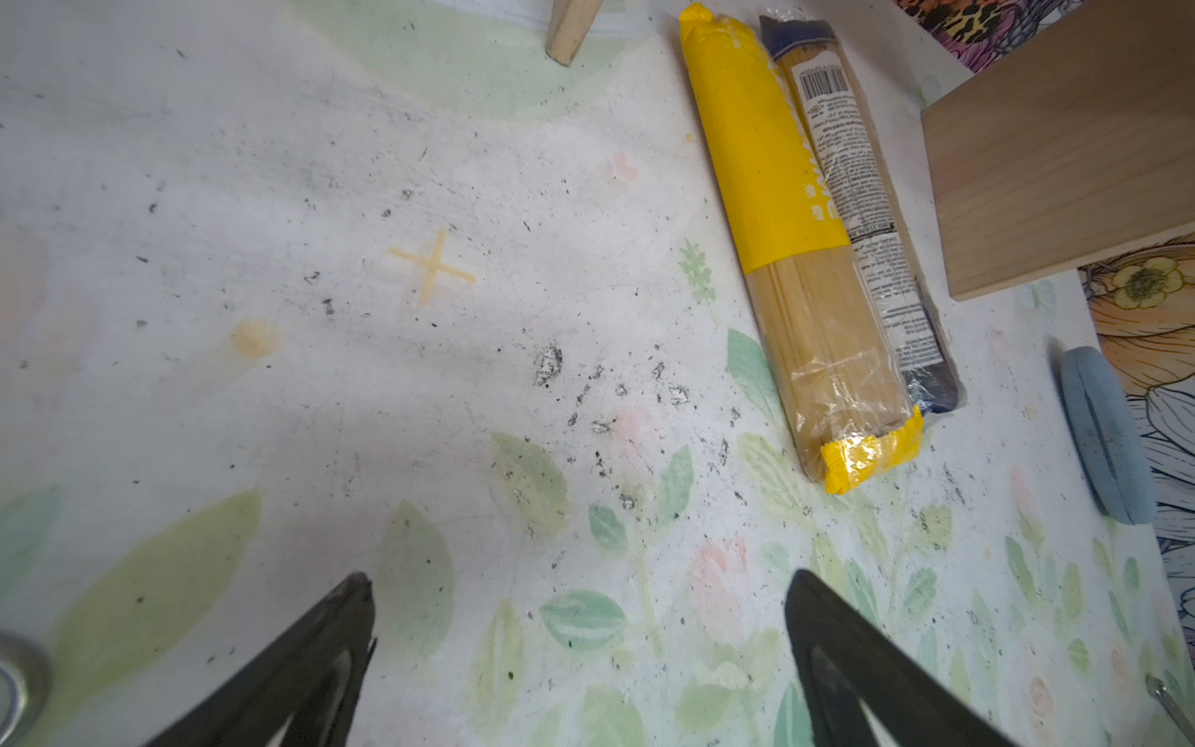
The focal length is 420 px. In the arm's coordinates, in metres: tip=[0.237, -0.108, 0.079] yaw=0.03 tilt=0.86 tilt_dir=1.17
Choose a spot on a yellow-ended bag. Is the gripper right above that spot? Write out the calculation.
Yellow-ended bag: pixel (795, 246)
Where the gripper would land: (496, 562)
Error right in the picture ~ 0.150 m
Error up in the picture ~ 0.143 m
Picture right, in the arm's axes = (cos(yaw), sin(yaw)) = (cos(0.03), sin(0.03)) = (1.000, 0.030)
Picture up, in the arm's axes = (-sin(yaw), cos(yaw)) = (-0.030, 1.000)
Move = error right * picture right + error up * picture up = 0.150 * (1.000, 0.030) + 0.143 * (-0.030, 1.000) = (0.146, 0.147) m
Target = tip + move = (0.237, -0.108) + (0.146, 0.147) = (0.383, 0.039) m
Length of the move = sqrt(0.146**2 + 0.147**2) = 0.207 m
Lined up (within 0.02 m)? 0.207 >= 0.02, so no
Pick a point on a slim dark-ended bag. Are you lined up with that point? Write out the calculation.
Slim dark-ended bag: pixel (873, 213)
Where the gripper would land: (496, 562)
Error right in the picture ~ 0.232 m
Error up in the picture ~ 0.185 m
Picture right, in the arm's axes = (cos(yaw), sin(yaw)) = (cos(0.03), sin(0.03)) = (1.000, 0.030)
Picture up, in the arm's axes = (-sin(yaw), cos(yaw)) = (-0.030, 1.000)
Move = error right * picture right + error up * picture up = 0.232 * (1.000, 0.030) + 0.185 * (-0.030, 1.000) = (0.226, 0.192) m
Target = tip + move = (0.237, -0.108) + (0.226, 0.192) = (0.463, 0.084) m
Length of the move = sqrt(0.226**2 + 0.192**2) = 0.297 m
Lined up (within 0.02 m)? 0.297 >= 0.02, so no
